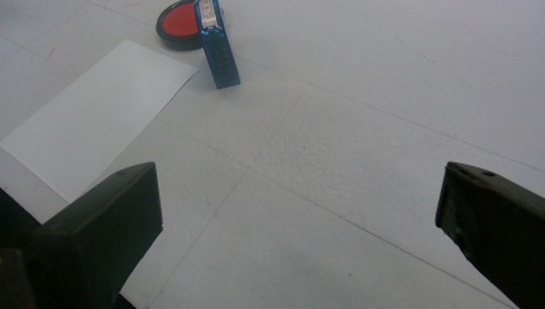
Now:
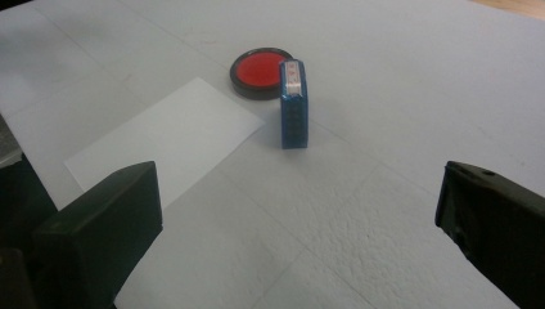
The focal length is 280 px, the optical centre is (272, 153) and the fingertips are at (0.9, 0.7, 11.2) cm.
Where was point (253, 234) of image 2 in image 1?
[199, 167]
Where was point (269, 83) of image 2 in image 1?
[195, 31]
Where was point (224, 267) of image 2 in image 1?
[175, 200]
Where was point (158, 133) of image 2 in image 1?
[93, 99]
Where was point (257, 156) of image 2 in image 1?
[194, 100]
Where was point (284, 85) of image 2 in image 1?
[200, 21]
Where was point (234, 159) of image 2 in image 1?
[172, 106]
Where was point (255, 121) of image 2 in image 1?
[188, 69]
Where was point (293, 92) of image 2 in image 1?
[209, 25]
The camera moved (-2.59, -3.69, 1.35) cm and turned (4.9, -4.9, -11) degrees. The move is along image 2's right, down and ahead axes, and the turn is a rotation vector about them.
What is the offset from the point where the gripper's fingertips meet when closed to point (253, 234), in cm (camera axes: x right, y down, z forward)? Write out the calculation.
In image 1: (199, 167)
Lens distortion: small
Without the rotation = (199, 167) rotated by (-4.9, 4.9, 11) degrees = (220, 179)
Parallax in y = 179 - 234 = -55 px
Pixels from centre = 179 - 153 = 26 px
Depth = (focal length × move down - pixels from centre × move ahead) / parallax = (280 × (-3.69) - 26 × 1.35) / (-55) = (-1033.2 - 35.1) / (-55) = -1068.3 / (-55) = 19.4 cm
Right of the camera = (x - centre x) × depth / focal length = (253 - 272) × 19.4 / 280 = -1.3 cm
Down from the camera = (y - centre y) × depth / focal length = (234 - 153) × 19.4 / 280 = 5.6 cm
From the fingertips = (right, down, depth) - fingertips = (-1.3, 5.6, 19.4) - (0.9, 0.7, 11.2) = (-2.2, 4.9, 8.2) cm
Would closing now pinch that exact spot? no
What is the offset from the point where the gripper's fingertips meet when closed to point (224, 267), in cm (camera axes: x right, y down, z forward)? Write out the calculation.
In image 1: (175, 200)
Lens distortion: small
Without the rotation = (175, 200) rotated by (-4.9, 4.9, 11) degrees = (190, 206)
Parallax in y = 206 - 267 = -61 px
Pixels from centre = 206 - 153 = 53 px
Depth = (focal length × move down - pixels from centre × move ahead) / parallax = (280 × (-3.69) - 53 × 1.35) / (-61) = (-1033.2 - 71.55) / (-61) = -1104.75 / (-61) = 18.1 cm
Right of the camera = (x - centre x) × depth / focal length = (224 - 272) × 18.1 / 280 = -3.1 cm
Down from the camera = (y - centre y) × depth / focal length = (267 - 153) × 18.1 / 280 = 7.4 cm
From the fingertips = (right, down, depth) - fingertips = (-3.1, 7.4, 18.1) - (0.9, 0.7, 11.2) = (-4.0, 6.7, 6.9) cm
Would closing now pinch that exact spot? no
